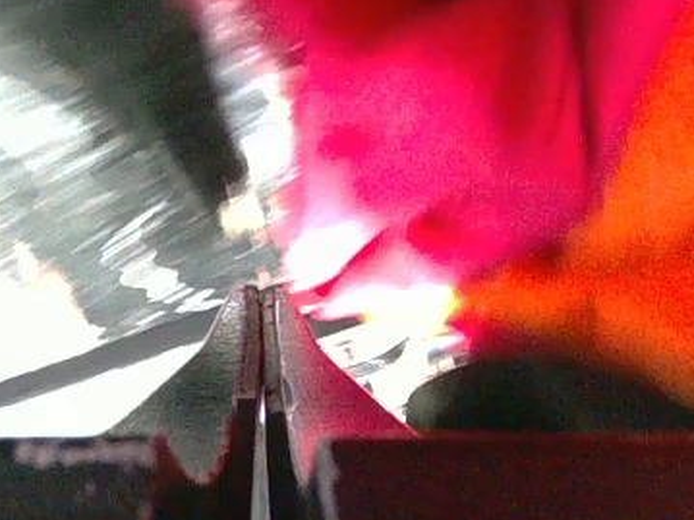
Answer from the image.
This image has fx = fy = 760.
Prompt: At what distance from the camera does pixel (383,482) appear? Reply in plain English.
Response: Somewhere near 3.4 cm.

Prompt: nearer the camera? pixel (144,464) or pixel (347,393)
Reply in plain English.
Response: Pixel (144,464) is closest.

Prompt: Estimate the distance that separates pixel (536,472) and pixel (347,393). Reply in plain English.
Response: approx 5.8 cm

